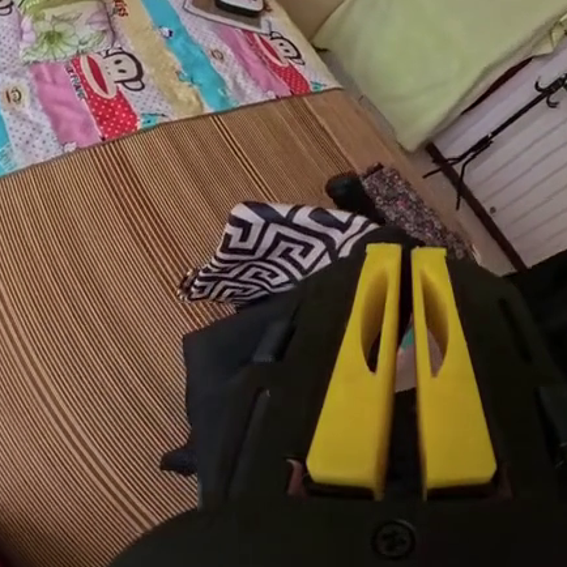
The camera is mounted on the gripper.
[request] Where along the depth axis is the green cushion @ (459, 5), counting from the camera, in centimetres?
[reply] 150.9 cm
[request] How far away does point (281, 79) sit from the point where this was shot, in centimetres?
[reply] 118.9 cm
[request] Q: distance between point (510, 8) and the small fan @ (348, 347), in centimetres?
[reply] small fan not found
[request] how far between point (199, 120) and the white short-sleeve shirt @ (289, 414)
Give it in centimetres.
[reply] no white short-sleeve shirt visible
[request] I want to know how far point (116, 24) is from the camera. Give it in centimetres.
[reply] 97.5 cm
